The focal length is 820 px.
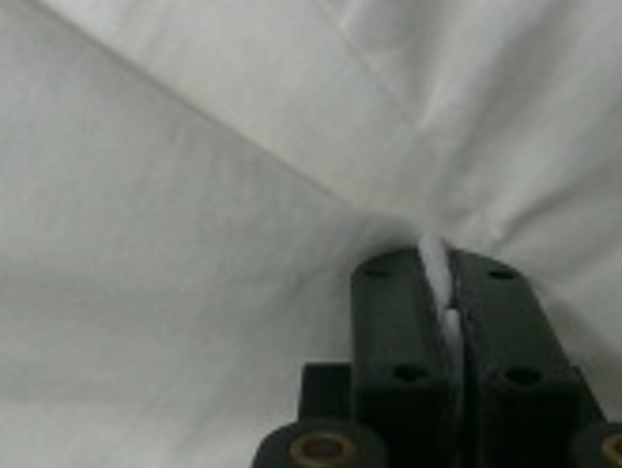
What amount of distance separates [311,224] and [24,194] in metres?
0.050

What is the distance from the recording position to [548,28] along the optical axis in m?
0.119

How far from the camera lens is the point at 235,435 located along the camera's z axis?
0.459ft

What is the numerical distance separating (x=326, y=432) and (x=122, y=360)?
0.075 meters

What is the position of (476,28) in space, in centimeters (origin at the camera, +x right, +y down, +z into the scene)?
(2.5, -3.0, 12.3)

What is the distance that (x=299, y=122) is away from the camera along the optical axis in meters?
0.133

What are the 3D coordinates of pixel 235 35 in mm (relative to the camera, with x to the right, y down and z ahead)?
(-12, -32, 138)

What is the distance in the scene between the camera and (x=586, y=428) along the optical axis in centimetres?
7.3

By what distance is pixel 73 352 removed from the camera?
0.142 metres

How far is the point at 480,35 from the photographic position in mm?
122

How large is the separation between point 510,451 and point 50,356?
0.094 metres

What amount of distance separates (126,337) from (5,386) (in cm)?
2.6

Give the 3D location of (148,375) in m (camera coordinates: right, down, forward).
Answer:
(-0.027, 0.024, 0.140)

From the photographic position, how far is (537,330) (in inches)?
3.32

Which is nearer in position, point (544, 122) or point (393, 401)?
point (393, 401)

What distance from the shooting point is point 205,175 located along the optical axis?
0.132 meters

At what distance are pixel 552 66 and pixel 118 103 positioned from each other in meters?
0.070

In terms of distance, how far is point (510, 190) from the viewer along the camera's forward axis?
0.397 ft

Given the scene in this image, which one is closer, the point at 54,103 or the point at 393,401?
the point at 393,401
